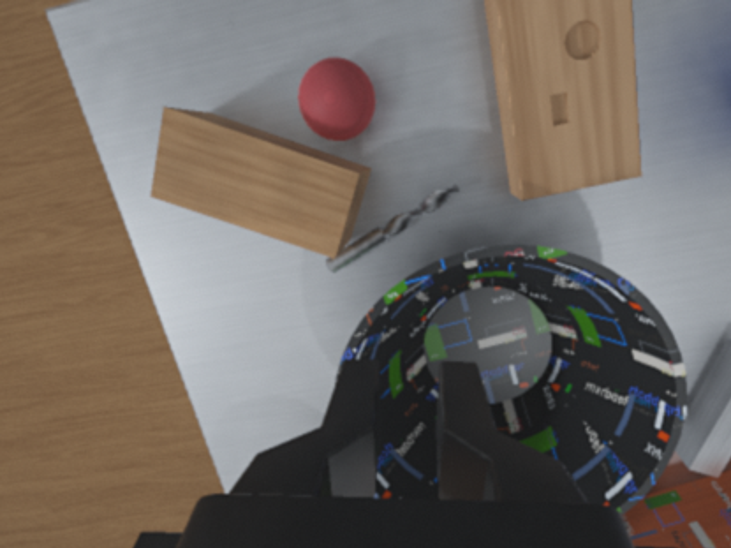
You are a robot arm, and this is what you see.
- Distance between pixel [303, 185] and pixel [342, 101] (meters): 0.037
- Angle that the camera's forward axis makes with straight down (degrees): 16
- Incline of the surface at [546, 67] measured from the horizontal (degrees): 0
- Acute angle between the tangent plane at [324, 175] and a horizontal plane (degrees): 1
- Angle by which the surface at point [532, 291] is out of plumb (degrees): 28
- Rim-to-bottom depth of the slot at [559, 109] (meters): 0.003
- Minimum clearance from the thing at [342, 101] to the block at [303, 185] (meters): 0.007
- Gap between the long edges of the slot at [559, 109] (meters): 0.006
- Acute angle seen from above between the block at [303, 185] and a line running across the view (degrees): 17
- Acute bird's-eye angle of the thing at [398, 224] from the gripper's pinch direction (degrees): 33
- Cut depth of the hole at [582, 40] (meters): 0.003
